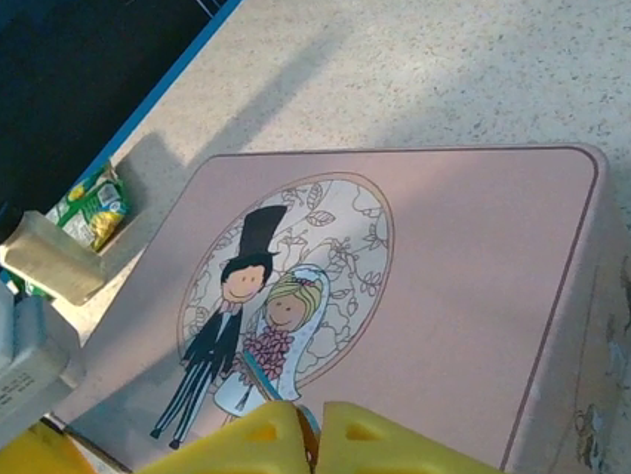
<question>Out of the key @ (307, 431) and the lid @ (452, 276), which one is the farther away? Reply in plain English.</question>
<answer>The lid lies farther out.</answer>
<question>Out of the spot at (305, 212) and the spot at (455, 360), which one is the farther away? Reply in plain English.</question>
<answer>The spot at (305, 212) lies farther out.</answer>
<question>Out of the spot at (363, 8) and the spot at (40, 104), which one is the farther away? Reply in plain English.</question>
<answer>The spot at (40, 104) lies farther out.</answer>
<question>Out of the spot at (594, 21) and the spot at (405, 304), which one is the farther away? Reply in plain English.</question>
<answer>The spot at (594, 21) lies farther out.</answer>
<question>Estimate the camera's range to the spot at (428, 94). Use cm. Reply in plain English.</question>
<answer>Around 41.9 cm.</answer>
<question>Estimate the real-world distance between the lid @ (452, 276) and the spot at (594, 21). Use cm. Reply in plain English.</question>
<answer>They're about 25.4 cm apart.</answer>
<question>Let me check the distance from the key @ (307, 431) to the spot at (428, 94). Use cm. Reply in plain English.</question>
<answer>37.2 cm</answer>
